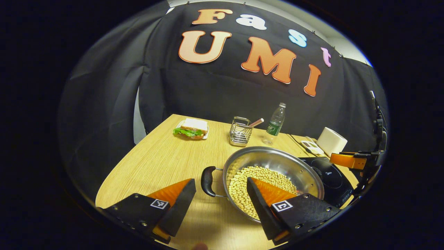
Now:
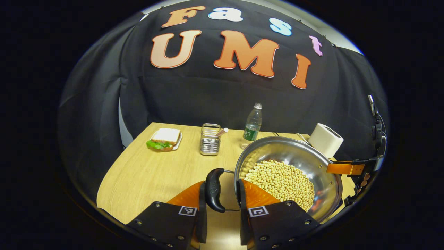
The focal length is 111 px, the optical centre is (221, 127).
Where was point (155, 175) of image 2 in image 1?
[187, 163]
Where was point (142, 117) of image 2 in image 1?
[158, 110]
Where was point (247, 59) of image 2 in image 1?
[269, 65]
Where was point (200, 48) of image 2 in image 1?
[230, 50]
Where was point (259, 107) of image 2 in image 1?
[284, 105]
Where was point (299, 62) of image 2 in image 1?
[311, 72]
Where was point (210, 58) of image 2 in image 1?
[238, 60]
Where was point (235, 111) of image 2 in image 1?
[254, 111]
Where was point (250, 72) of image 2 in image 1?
[271, 77]
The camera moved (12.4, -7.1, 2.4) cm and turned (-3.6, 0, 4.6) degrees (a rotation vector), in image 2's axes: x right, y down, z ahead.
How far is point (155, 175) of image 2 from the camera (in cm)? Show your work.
Same point in image 1: (187, 163)
Lens distortion: too large to triangulate
Depth ≈ 27.9 cm
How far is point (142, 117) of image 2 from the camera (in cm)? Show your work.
Same point in image 1: (158, 110)
Lens distortion: too large to triangulate
Depth ≈ 65.2 cm
